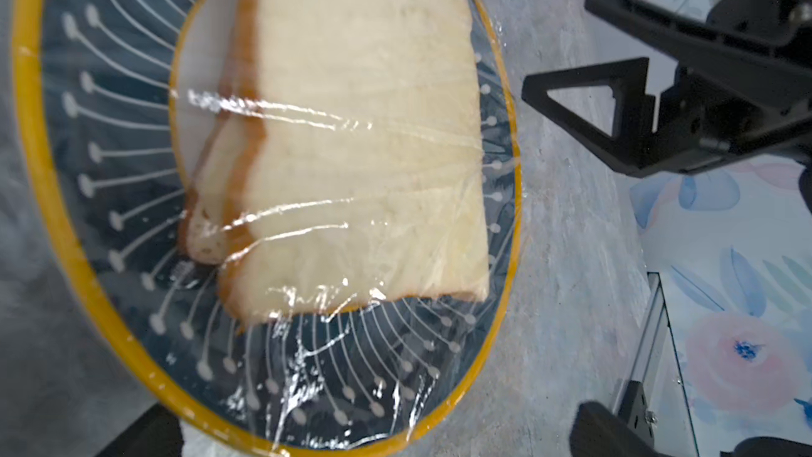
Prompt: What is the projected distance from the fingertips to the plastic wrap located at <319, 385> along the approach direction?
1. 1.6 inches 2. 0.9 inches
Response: 2. 0.9 inches

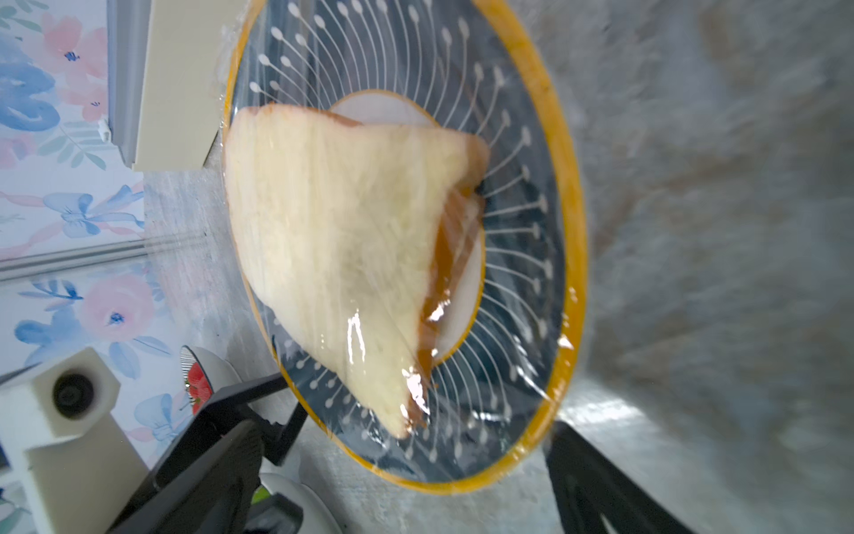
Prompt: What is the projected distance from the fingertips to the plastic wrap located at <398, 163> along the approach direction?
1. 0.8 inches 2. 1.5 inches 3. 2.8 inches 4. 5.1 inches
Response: 2. 1.5 inches

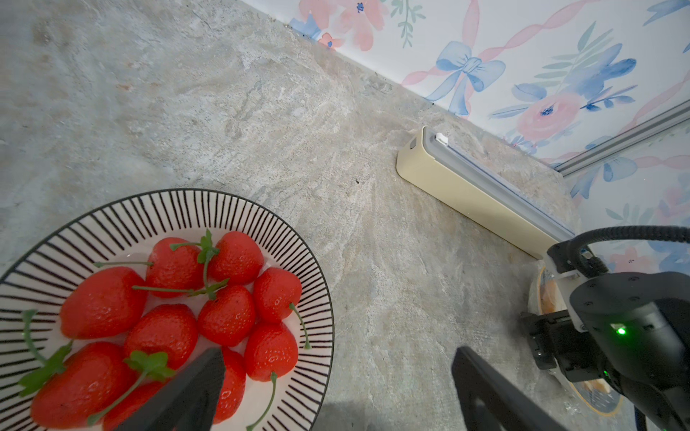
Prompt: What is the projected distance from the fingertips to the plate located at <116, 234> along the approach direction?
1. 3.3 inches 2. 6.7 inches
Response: 1. 3.3 inches

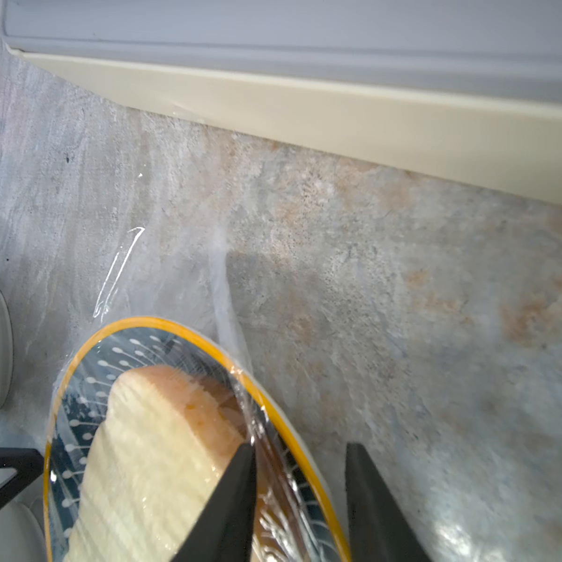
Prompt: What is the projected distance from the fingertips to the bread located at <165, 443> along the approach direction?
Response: 0.6 inches

